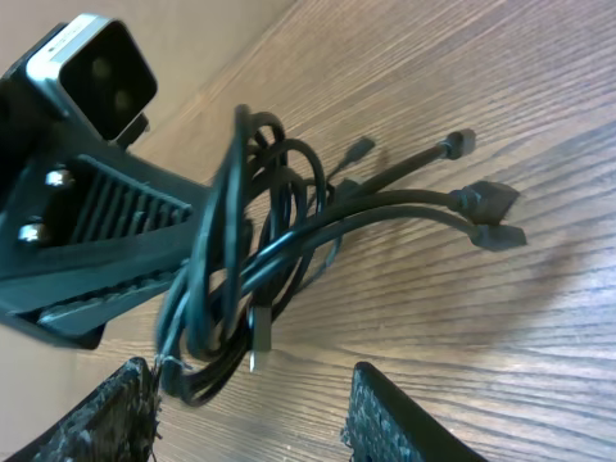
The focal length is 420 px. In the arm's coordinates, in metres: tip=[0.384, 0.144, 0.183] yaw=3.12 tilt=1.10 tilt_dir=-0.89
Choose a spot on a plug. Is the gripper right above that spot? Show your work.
Plug: pixel (508, 238)
Going straight down, the gripper lands at: (558, 374)
Error right in the picture ≈ -0.010 m
Error up in the picture ≈ 0.074 m
Picture right, in the arm's axes = (cos(yaw), sin(yaw)) = (cos(3.12), sin(3.12)) = (-1.000, 0.022)
Picture up, in the arm's axes = (-sin(yaw), cos(yaw)) = (-0.022, -1.000)
Move = error right × picture right + error up × picture up = -0.010 × (-1.000, 0.022) + 0.074 × (-0.022, -1.000) = (0.008, -0.074) m
Goal = tip + move = (0.384, 0.144) + (0.008, -0.074) = (0.392, 0.070) m
Length of the move = √(0.008² + (-0.074)²) = 0.074 m
Lined up (within 0.02 m)? 0.074 ≥ 0.02, so no
